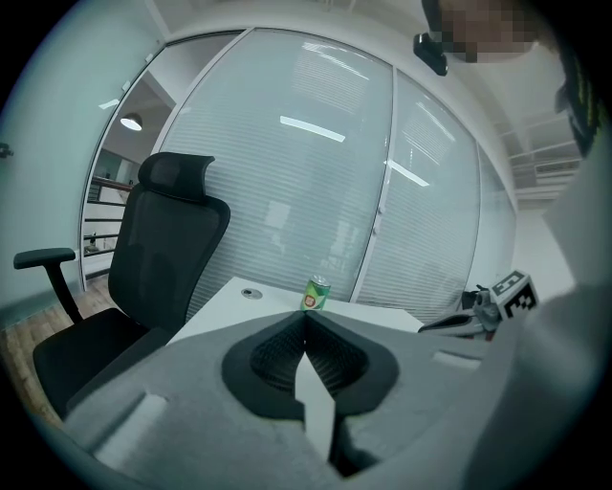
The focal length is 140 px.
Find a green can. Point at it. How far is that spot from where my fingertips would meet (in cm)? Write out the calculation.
Where the fingertips would meet: at (316, 310), depth ≈ 11.0 cm
Green can: at (315, 293), depth ≈ 37.7 cm
Ahead = object depth - fingertip depth = 37.7 - 11.0 = 26.7 cm
Right of the fingertips ≈ 1.5 cm
Down from the fingertips ≈ 8.1 cm
Total distance = sqrt(ahead^2 + right^2 + down^2) = sqrt(26.7^2 + 1.5^2 + 8.1^2) = 27.9 cm
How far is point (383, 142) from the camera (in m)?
0.583
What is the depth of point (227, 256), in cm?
54.8
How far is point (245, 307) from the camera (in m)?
0.341
